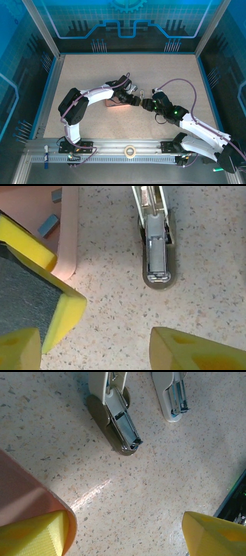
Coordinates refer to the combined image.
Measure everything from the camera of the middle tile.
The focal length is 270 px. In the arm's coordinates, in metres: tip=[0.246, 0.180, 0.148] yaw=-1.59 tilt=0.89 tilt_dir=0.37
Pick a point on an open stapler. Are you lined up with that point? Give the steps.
Open stapler: at (155, 221)
Going straight down, the gripper lands at: (170, 337)
Offset right in the image ≈ 0.002 m
Offset up in the image ≈ 0.087 m
Image right, in the arm's axes = (cos(yaw), sin(yaw)) = (cos(-1.59), sin(-1.59)) = (-0.019, -1.000)
Image up, in the arm's axes = (-sin(yaw), cos(yaw)) = (1.000, -0.019)
Move = offset right × image right + offset up × image up = 0.002 × (-0.019, -1.000) + 0.087 × (1.000, -0.019) = (0.087, -0.004) m
New position = tip + move = (0.246, 0.180) + (0.087, -0.004) = (0.333, 0.176) m
Distance to move = √(0.087² + (-0.004)²) = 0.087 m
Lined up (within 0.02 m)? 0.087 ≥ 0.02, so no
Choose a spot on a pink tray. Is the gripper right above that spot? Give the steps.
Pink tray: at (68, 204)
Going straight down, the gripper lands at: (170, 337)
Offset right in the image ≈ -0.077 m
Offset up in the image ≈ 0.121 m
Image right, in the arm's axes = (cos(yaw), sin(yaw)) = (cos(-1.59), sin(-1.59)) = (-0.019, -1.000)
Image up, in the arm's axes = (-sin(yaw), cos(yaw)) = (1.000, -0.019)
Move = offset right × image right + offset up × image up = -0.077 × (-0.019, -1.000) + 0.121 × (1.000, -0.019) = (0.122, 0.075) m
New position = tip + move = (0.246, 0.180) + (0.122, 0.075) = (0.368, 0.255) m
Distance to move = √(0.122² + 0.075²) = 0.143 m
Lined up (within 0.02 m)? 0.143 ≥ 0.02, so no
